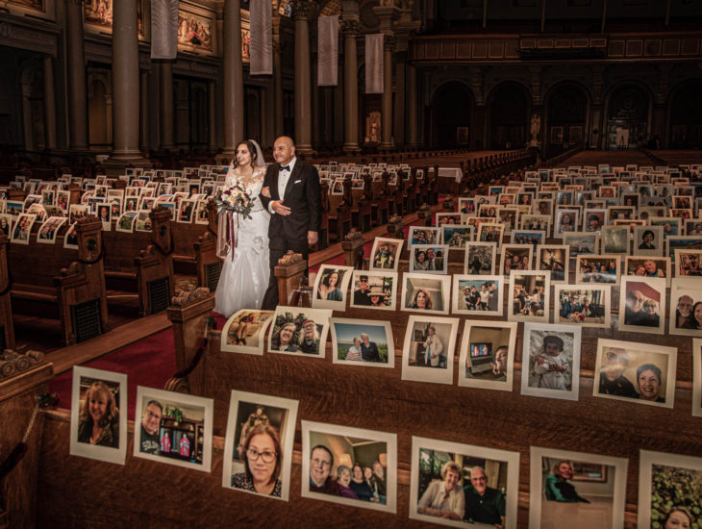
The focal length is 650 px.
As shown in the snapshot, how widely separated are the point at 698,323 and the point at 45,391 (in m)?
3.15

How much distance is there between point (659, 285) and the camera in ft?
11.2

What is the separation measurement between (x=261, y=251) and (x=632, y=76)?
34936 mm

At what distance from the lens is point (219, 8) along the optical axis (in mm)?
29031

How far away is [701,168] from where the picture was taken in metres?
15.1

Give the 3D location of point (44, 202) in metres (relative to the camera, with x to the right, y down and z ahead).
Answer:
(-4.72, -0.96, 10.09)

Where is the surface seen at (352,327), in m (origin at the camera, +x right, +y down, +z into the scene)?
(0.01, 0.29, 3.03)

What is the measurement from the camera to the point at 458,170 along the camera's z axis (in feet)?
65.2

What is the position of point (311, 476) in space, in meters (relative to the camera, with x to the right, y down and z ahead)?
(-0.13, 0.71, 2.19)

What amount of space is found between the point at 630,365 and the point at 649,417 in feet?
1.30

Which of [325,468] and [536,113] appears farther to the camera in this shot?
[536,113]

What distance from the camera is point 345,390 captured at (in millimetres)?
3350

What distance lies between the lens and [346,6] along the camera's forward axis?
84.0 ft

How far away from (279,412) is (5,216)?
20.6 feet

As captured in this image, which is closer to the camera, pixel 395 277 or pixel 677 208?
pixel 395 277

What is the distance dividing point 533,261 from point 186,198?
17.6ft

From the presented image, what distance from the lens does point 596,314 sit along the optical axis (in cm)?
353

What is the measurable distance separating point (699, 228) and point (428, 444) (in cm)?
545

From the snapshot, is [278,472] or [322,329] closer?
[278,472]

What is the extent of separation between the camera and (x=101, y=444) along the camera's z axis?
252cm

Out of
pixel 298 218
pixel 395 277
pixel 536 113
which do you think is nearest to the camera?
pixel 395 277

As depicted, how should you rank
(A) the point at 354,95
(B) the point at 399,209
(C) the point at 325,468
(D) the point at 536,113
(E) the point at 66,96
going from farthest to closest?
(D) the point at 536,113 > (A) the point at 354,95 > (E) the point at 66,96 > (B) the point at 399,209 > (C) the point at 325,468

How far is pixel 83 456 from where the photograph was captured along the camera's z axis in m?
2.56
